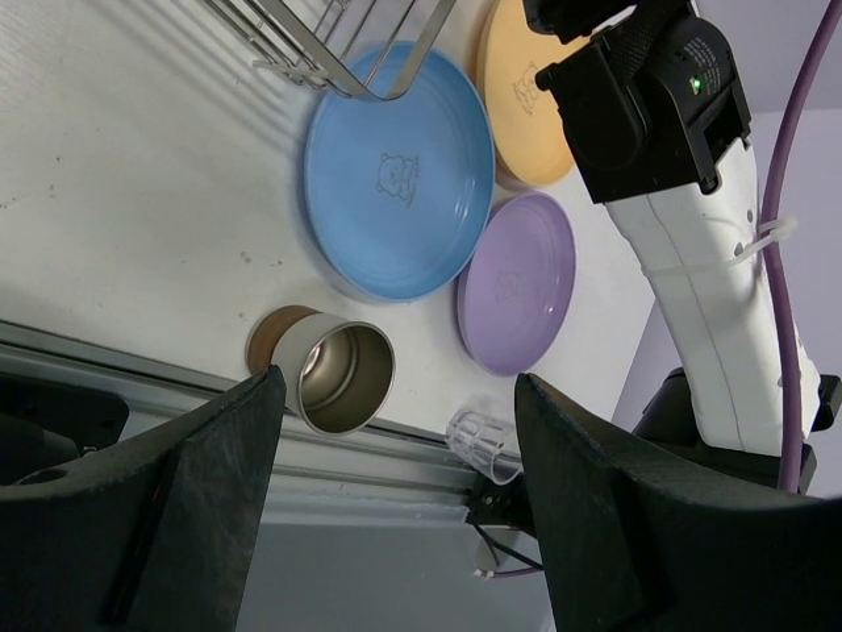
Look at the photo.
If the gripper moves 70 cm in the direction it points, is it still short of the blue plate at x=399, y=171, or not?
no
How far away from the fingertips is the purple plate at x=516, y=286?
44.7 cm
